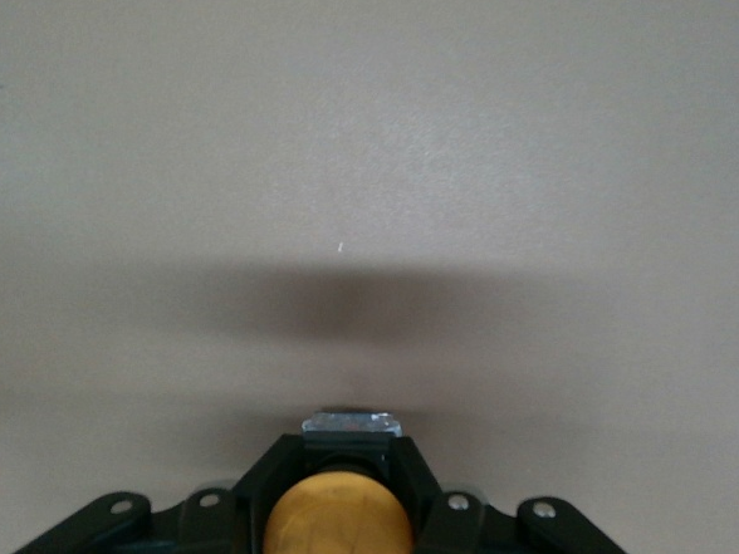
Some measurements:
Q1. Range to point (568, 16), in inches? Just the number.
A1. 7.4

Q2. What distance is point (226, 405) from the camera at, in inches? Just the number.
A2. 8.2

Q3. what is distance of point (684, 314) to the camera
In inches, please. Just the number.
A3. 7.7

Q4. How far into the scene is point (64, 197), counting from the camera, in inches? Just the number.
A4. 8.0

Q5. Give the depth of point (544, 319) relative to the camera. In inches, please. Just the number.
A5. 7.8

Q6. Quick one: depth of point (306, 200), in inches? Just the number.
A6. 7.9

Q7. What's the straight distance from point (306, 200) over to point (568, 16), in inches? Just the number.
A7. 5.0

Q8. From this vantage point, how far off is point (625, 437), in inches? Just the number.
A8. 7.9

